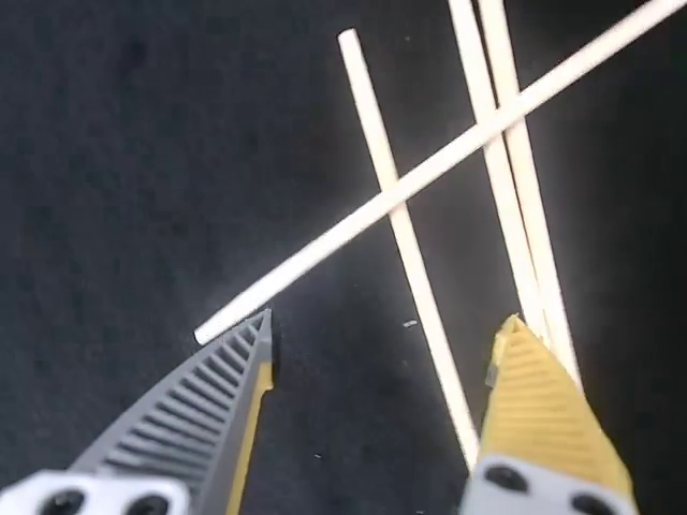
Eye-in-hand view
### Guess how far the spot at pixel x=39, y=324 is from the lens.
158mm

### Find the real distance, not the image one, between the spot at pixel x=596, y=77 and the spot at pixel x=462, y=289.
68mm

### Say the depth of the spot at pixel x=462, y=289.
146mm

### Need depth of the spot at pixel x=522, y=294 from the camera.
145mm

